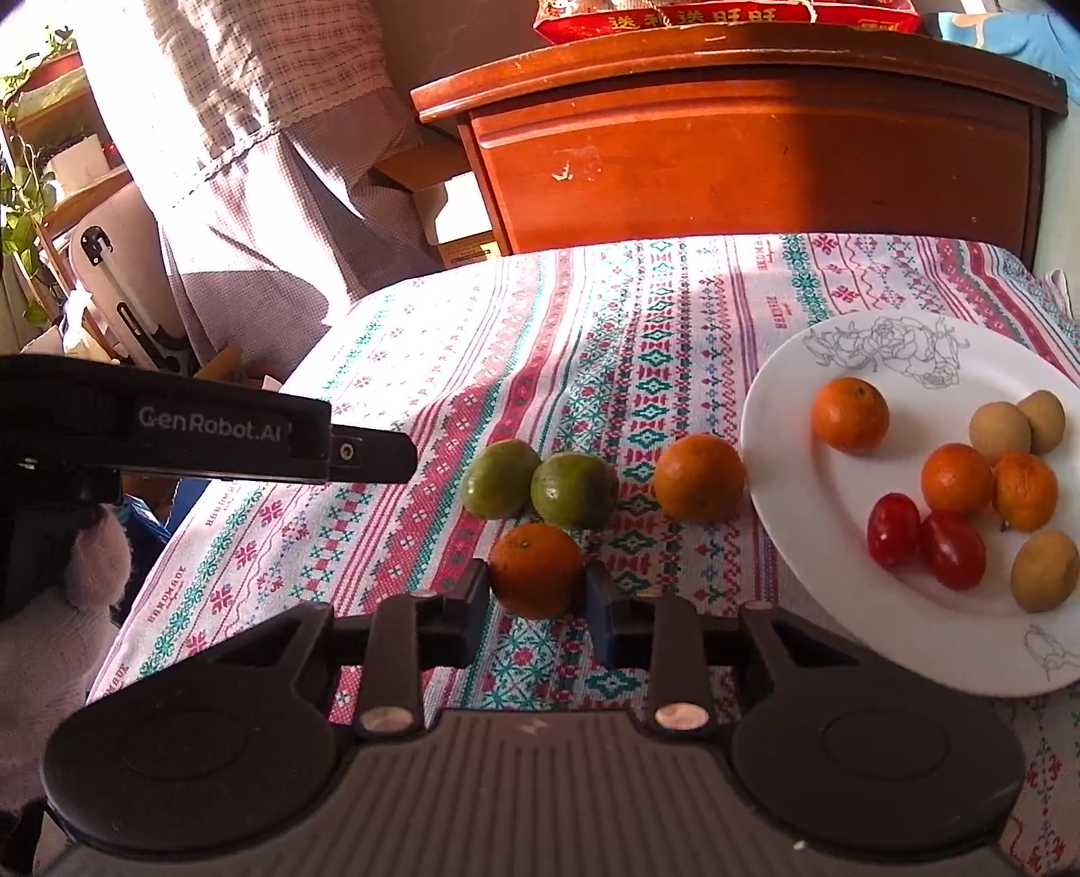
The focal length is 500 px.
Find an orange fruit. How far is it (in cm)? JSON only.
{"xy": [699, 476], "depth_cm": 16.4}
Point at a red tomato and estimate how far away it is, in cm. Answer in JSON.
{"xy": [950, 546], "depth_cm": 11.7}
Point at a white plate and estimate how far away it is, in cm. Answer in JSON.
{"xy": [931, 366], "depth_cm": 19.0}
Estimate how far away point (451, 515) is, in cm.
21.7
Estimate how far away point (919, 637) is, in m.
0.109
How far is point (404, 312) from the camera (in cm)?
38.0
